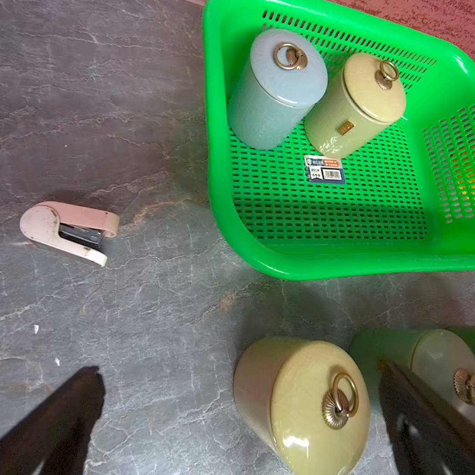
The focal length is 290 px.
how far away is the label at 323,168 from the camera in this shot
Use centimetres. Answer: That's 36.5 cm.
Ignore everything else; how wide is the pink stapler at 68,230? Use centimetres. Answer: 3.7 cm
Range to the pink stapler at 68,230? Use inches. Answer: 9.2 in or so.
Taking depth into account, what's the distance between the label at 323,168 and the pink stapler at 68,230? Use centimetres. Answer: Approximately 28.3 cm.
